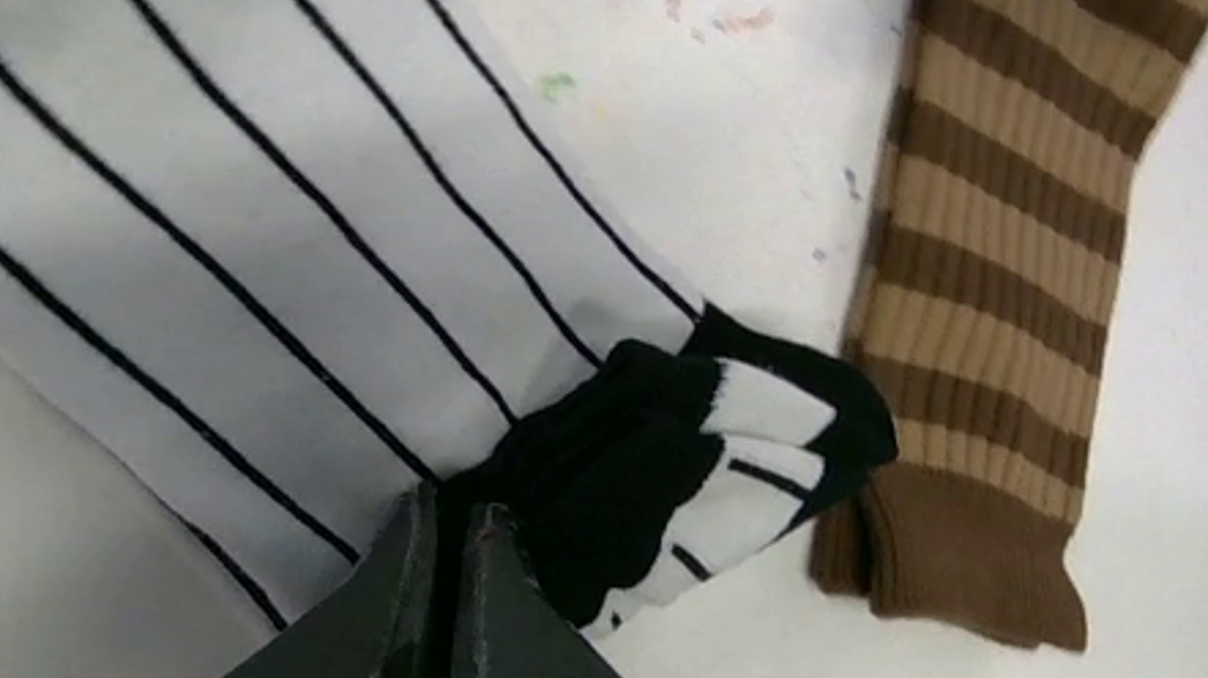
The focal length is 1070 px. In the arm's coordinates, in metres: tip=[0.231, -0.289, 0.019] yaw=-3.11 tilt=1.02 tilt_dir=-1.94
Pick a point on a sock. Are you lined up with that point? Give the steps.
Sock: at (99, 23)
Where the gripper would land, going straight down: (426, 518)
Error right in the image: about -0.048 m
Error up in the image: about 0.063 m
Image right, in the arm's axes = (cos(yaw), sin(yaw)) = (cos(-3.11), sin(-3.11)) = (-1.000, -0.032)
Image up, in the arm's axes = (-sin(yaw), cos(yaw)) = (0.032, -1.000)
Move = error right * image right + error up * image up = -0.048 * (-1.000, -0.032) + 0.063 * (0.032, -1.000) = (0.050, -0.061) m
Target = tip + move = (0.231, -0.289) + (0.050, -0.061) = (0.281, -0.350) m
Distance to move = sqrt(0.050^2 + (-0.061)^2) = 0.079 m
Lined up (within 0.02 m)? 0.079 >= 0.02, so no
